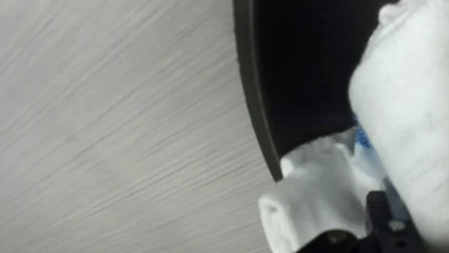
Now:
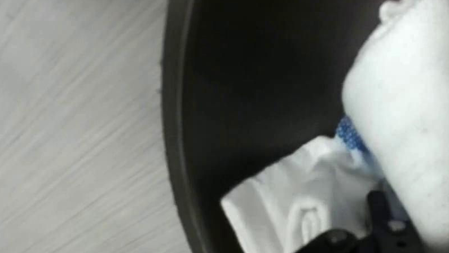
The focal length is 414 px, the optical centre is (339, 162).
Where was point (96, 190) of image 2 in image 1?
[132, 76]
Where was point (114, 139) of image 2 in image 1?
[154, 16]
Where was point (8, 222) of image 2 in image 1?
[38, 114]
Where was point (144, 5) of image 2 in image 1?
out of view
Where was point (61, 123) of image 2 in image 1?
out of view
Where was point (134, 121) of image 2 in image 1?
out of view
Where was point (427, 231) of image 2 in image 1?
moved
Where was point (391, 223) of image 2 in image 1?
on the gripper
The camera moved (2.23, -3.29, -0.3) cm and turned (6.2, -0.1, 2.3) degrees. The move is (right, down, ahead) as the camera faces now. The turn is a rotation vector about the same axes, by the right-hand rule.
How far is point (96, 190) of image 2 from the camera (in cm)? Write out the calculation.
In image 1: (132, 76)
Lens distortion: small
Corrected for the turn = (132, 76) rotated by (-6.2, 0.1, -2.3) degrees = (134, 130)
Disparity in y = 130 − 190 = -60 px
Pixels from centre = 130 − 162 = -32 px
Depth = (focal length × move down − pixels from centre × move ahead) / disparity = (414 × (-3.29) − (-32) × (-0.3)) / (-60) = (-1362.06 − 9.6) / (-60) = -1371.66 / (-60) = 22.9 cm
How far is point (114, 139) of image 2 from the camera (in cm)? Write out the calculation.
In image 1: (154, 16)
Lens distortion: small
Corrected for the turn = (154, 16) rotated by (-6.2, 0.1, -2.3) degrees = (156, 72)
Disparity in y = 72 − 139 = -67 px
Pixels from centre = 72 − 162 = -90 px
Depth = (focal length × move down − pixels from centre × move ahead) / disparity = (414 × (-3.29) − (-90) × (-0.3)) / (-67) = (-1362.06 − 27) / (-67) = -1389.06 / (-67) = 20.7 cm
